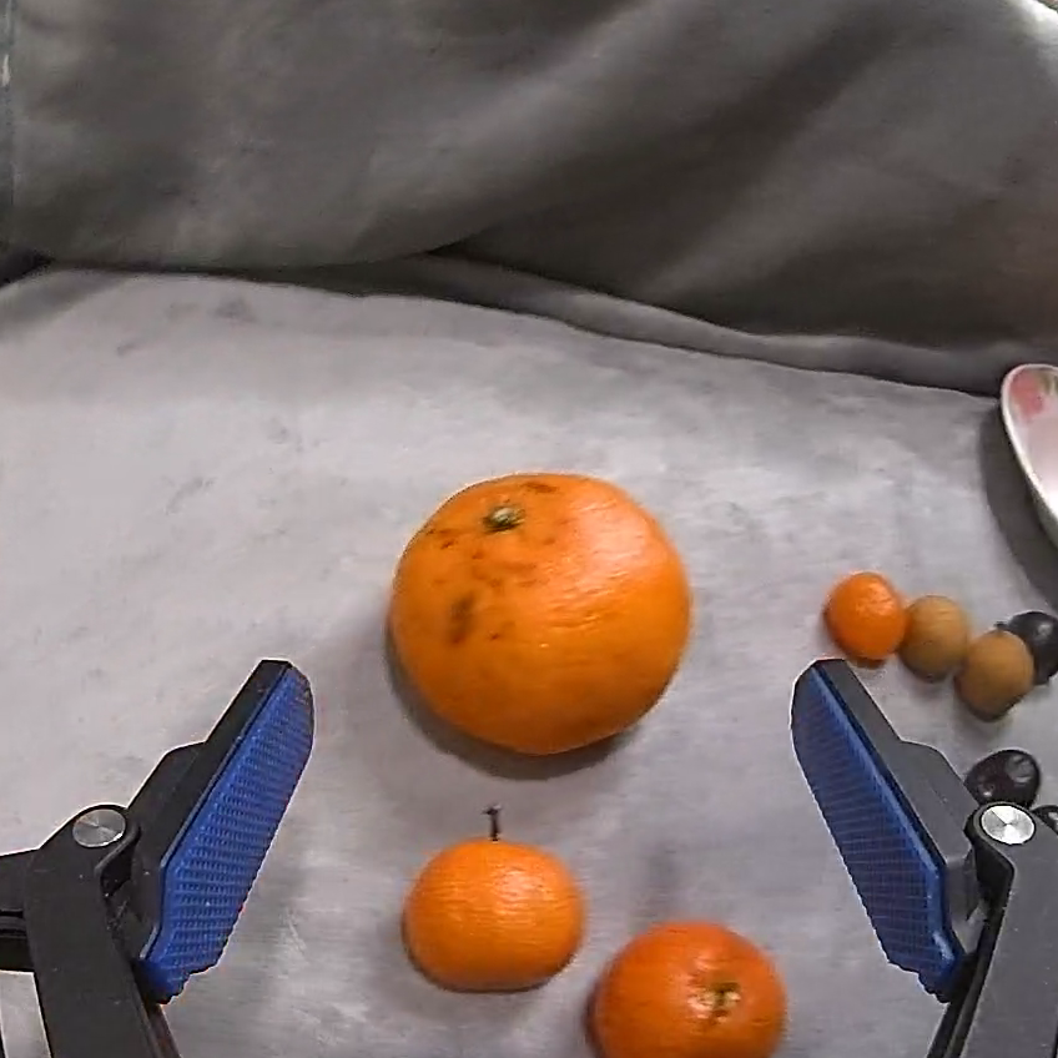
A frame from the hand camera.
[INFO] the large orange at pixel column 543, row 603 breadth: 6.9 cm
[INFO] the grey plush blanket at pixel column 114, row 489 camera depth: 20.6 cm
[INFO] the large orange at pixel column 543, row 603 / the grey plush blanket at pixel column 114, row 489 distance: 14.1 cm
